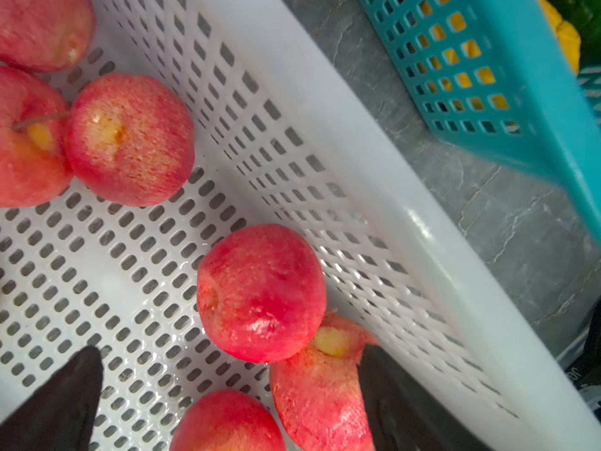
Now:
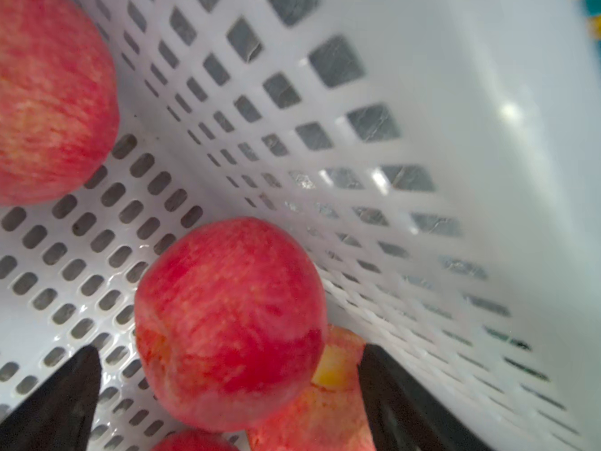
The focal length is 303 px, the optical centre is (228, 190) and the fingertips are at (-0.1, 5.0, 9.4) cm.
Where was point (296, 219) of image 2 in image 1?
[304, 225]
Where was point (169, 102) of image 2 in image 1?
[225, 148]
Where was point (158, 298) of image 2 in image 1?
[212, 266]
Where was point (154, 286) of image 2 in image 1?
[210, 260]
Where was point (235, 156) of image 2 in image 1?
[264, 182]
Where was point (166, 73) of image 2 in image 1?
[223, 132]
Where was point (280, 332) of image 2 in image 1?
[285, 290]
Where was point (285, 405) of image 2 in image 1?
[290, 346]
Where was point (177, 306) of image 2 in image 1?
[223, 270]
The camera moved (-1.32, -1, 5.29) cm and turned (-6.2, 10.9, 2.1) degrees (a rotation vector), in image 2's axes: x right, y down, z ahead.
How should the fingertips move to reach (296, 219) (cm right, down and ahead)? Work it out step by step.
In image 1: (304, 225)
Lens distortion: small
With the camera's turn undone = (304, 225) rotated by (6.2, -10.9, -2.1) degrees = (245, 190)
Disparity in x = 245 - 296 = -51 px
Pixels from centre = 245 - 228 = 17 px
Depth = (focal length * move right - pixels from centre * move ahead) / disparity = (303 * (-1.32) - 17 * 5.29) / (-51) = (-399.96 - 89.93) / (-51) = -489.89 / (-51) = 9.6 cm
Right of the camera = (x - centre x) * depth / focal length = (296 - 228) * 9.6 / 303 = 2.2 cm
Down from the camera = (y - centre y) * depth / focal length = (219 - 190) * 9.6 / 303 = 0.9 cm
Offset = (right, down, depth) - fingertips = (2.2, 0.9, 9.6) - (-0.1, 5.0, 9.4) = (2.3, -4.1, 0.2) cm
Between the fingers? no
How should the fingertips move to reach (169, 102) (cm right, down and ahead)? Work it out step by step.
In image 1: (225, 148)
Lens distortion: small, but non-square pixels can throw off triangulation
Depth: about 9.9 cm
Right of the camera: about -1.9 cm
Down from the camera: about -2.7 cm
Offset = (right, down, depth) - fingertips = (-1.9, -2.7, 9.9) - (-0.1, 5.0, 9.4) = (-1.8, -7.7, 0.5) cm
Between the fingers? no
